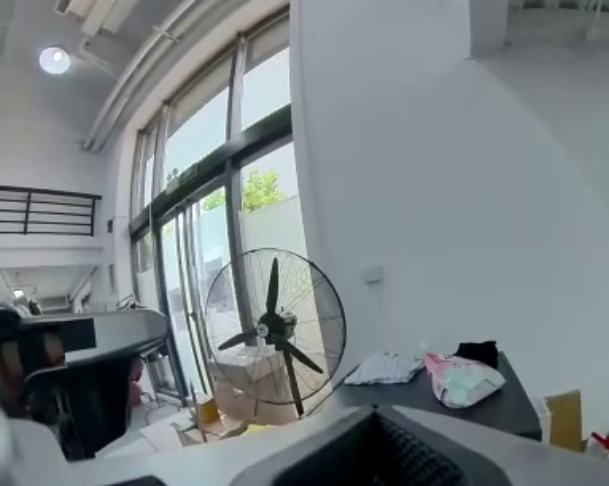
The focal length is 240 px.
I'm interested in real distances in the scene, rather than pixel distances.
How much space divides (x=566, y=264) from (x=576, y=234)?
17.1 centimetres

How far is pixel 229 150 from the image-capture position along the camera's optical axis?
267.9cm

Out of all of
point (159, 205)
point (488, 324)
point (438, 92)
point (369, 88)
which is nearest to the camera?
point (488, 324)

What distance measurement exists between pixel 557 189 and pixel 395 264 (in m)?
0.99

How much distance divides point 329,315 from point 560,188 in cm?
145.5

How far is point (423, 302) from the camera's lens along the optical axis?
1.17m

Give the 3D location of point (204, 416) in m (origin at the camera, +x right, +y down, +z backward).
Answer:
(-0.823, 1.219, -1.515)

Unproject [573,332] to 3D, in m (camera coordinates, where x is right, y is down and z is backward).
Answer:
(1.330, 0.395, -0.663)

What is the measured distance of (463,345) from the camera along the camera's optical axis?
79.6 cm

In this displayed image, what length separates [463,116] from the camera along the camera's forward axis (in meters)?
1.13

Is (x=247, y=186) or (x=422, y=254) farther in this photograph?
(x=247, y=186)

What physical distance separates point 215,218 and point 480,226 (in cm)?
264.6

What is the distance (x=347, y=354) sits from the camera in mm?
1402

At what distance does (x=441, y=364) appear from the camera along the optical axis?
21.42 inches

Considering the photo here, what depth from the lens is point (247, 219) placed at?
2.54 meters

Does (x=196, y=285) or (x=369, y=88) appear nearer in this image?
(x=369, y=88)

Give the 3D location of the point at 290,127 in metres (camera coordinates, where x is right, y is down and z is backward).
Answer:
(-0.161, -1.050, -2.228)

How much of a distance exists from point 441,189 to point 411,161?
24.7cm

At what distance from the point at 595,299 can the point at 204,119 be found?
432.9 cm

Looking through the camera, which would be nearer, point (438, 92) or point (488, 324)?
point (488, 324)

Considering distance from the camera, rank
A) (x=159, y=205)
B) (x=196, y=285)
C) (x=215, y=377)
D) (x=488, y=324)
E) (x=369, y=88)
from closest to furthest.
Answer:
(x=488, y=324), (x=369, y=88), (x=215, y=377), (x=196, y=285), (x=159, y=205)

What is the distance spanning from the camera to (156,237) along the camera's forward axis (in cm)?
373.7

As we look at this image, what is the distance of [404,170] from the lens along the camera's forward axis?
4.262 feet
